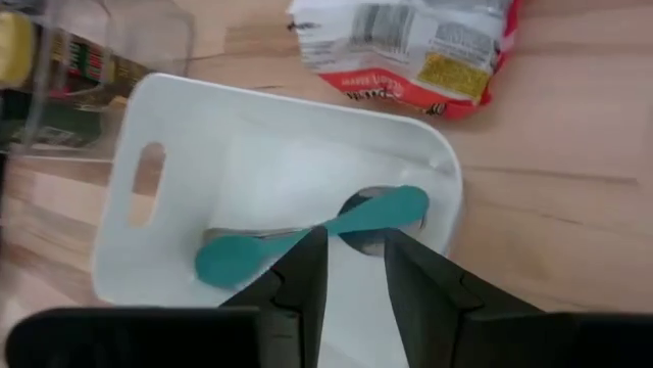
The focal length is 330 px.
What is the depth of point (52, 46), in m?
0.238
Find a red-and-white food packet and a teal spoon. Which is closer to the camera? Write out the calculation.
Red-and-white food packet: at (409, 46), depth ≈ 15.4 cm
Teal spoon: at (371, 214), depth ≈ 17.6 cm
Depths: 15.4 < 17.6
Closer: red-and-white food packet
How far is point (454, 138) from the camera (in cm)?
18.4
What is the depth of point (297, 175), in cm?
23.1
